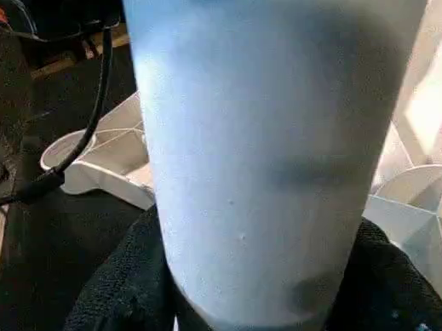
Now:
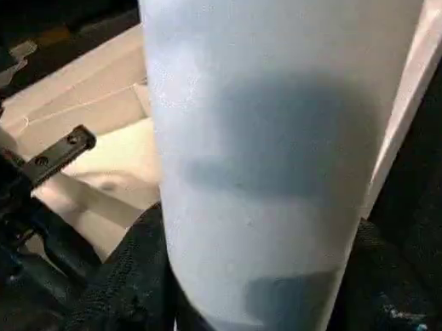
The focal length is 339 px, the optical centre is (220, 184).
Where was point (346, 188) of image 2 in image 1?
on the gripper
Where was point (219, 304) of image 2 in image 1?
moved
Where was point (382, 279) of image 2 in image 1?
on the gripper
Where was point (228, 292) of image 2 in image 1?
moved
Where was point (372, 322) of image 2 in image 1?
on the gripper
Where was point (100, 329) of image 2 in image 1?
on the gripper
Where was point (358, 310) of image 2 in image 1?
on the gripper
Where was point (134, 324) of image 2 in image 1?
on the gripper
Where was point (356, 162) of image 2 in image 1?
on the gripper
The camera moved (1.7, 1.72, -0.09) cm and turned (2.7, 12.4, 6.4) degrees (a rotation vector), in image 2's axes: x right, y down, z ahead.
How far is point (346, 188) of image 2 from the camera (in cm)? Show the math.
Same point in image 1: it moves with the camera, so can't triangulate
Depth by eye ≈ 5.4 cm
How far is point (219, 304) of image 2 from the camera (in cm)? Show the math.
Same point in image 1: it moved, so can't triangulate
Depth by eye ≈ 6.5 cm
